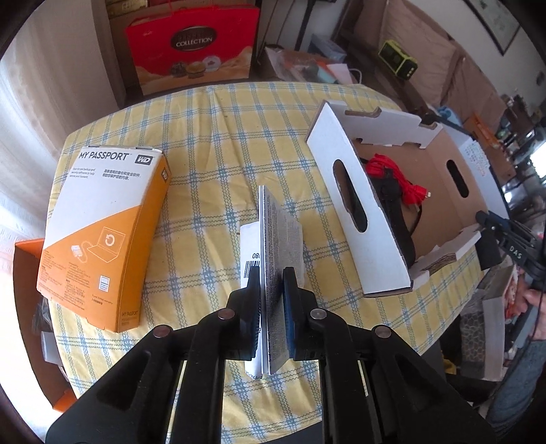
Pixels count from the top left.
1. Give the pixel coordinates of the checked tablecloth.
[212, 191]
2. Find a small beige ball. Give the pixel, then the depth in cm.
I can't find the small beige ball in this picture.
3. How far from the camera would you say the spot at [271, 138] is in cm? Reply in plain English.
22.3 cm from the camera.
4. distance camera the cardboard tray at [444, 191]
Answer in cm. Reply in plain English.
It's 25.6 cm away.
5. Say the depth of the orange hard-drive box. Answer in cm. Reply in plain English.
Somewhere near 11.5 cm.
